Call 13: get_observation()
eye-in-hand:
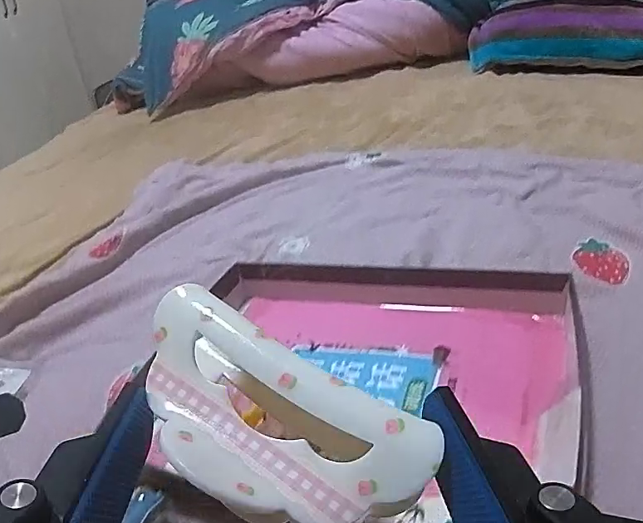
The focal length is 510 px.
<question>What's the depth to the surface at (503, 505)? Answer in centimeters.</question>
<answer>7.2</answer>
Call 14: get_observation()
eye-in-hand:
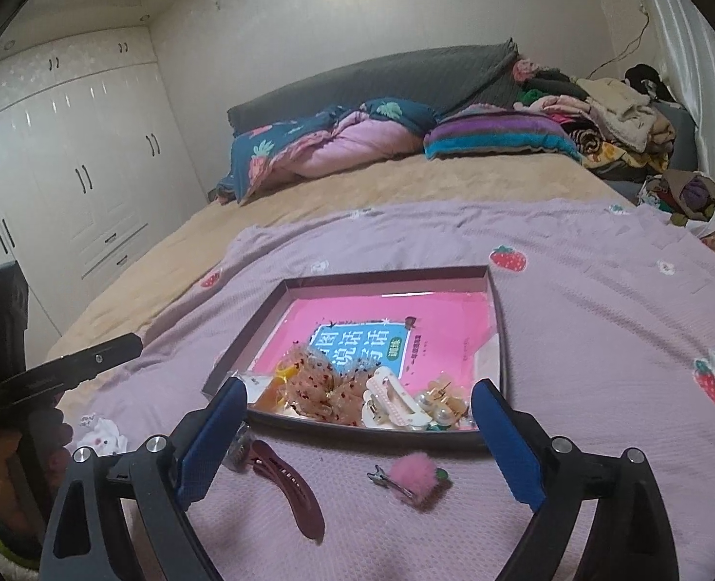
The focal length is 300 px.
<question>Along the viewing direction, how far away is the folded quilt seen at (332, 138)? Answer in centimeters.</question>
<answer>121.9</answer>
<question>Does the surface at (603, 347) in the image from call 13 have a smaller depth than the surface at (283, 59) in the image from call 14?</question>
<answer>Yes.</answer>
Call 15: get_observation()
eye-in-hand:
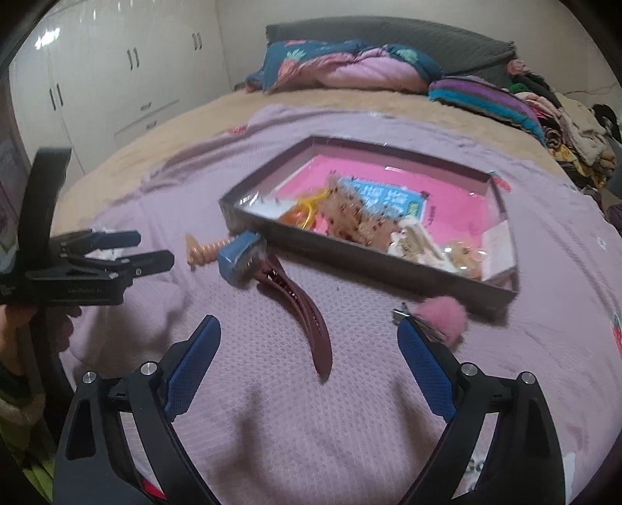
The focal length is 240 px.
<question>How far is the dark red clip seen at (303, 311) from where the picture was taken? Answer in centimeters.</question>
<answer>16.7</answer>
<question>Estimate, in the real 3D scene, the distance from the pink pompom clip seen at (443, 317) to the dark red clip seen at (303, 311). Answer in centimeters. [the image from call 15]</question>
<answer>9.9</answer>
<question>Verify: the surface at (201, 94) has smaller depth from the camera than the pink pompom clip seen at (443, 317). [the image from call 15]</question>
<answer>No.</answer>
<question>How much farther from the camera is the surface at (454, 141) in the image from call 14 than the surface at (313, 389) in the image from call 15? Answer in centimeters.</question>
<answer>85.6</answer>
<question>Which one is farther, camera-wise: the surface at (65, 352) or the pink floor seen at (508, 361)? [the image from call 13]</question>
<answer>surface at (65, 352)</answer>
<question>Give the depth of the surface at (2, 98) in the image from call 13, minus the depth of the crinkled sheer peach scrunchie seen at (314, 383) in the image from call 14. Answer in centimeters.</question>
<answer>189.1</answer>
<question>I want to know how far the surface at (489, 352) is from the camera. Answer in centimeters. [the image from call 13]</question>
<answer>36.5</answer>
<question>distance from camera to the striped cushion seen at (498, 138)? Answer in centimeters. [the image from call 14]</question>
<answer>92.2</answer>
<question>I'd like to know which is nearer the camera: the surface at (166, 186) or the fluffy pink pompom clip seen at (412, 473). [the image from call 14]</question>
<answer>fluffy pink pompom clip seen at (412, 473)</answer>
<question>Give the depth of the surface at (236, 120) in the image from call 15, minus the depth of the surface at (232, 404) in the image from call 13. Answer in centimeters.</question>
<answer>60.1</answer>
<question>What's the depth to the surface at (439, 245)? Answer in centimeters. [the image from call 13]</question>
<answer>49.5</answer>
